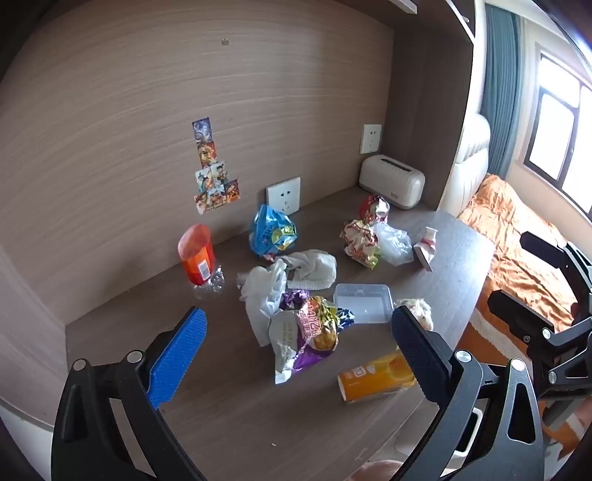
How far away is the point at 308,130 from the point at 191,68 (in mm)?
263

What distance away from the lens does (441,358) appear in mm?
63

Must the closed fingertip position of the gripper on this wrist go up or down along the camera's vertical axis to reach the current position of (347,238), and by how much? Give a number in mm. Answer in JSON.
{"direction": "up", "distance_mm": 51}

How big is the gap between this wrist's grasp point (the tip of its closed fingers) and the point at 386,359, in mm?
177

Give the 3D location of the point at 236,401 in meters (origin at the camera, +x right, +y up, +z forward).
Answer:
(-0.073, -0.189, 0.226)

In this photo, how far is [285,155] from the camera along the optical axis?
0.423 meters

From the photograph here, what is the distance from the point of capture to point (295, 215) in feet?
1.683

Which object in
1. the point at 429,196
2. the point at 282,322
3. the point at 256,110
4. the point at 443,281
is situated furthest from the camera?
the point at 429,196

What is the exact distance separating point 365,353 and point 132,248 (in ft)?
1.309

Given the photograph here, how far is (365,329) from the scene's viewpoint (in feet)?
1.007

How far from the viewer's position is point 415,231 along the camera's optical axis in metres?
0.485

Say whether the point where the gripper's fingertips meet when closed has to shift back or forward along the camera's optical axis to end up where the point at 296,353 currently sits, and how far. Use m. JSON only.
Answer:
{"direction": "forward", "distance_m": 0.099}

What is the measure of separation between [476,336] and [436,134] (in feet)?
2.844

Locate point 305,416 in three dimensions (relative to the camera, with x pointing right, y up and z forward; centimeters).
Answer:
(1.1, -20.1, 21.6)

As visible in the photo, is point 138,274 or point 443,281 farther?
point 443,281

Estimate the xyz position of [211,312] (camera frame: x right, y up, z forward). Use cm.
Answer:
(-13.0, -9.9, 32.4)

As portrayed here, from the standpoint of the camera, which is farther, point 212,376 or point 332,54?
point 332,54

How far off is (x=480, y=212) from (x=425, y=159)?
97.5 cm

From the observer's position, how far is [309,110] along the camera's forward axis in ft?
1.291

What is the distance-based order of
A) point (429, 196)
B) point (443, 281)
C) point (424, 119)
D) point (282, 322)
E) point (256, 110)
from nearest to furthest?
1. point (282, 322)
2. point (256, 110)
3. point (443, 281)
4. point (424, 119)
5. point (429, 196)

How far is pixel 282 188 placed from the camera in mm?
454

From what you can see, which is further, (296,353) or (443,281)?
(443,281)

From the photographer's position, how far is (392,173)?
0.525 metres

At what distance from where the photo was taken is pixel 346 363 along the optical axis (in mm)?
270

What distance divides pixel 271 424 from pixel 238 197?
14.61 inches

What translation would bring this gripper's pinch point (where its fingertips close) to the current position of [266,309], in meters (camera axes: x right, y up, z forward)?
(-0.040, -0.048, 0.163)

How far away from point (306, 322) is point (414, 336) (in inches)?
6.73
